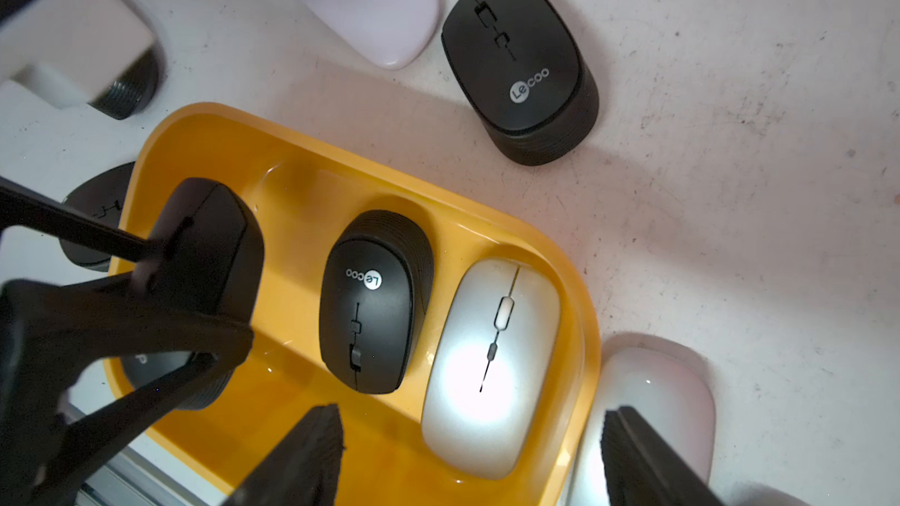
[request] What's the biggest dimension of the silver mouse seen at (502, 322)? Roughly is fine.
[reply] 110 mm.
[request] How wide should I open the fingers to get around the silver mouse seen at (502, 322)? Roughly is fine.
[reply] 56 mm.
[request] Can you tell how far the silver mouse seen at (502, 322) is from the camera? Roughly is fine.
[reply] 187 mm.
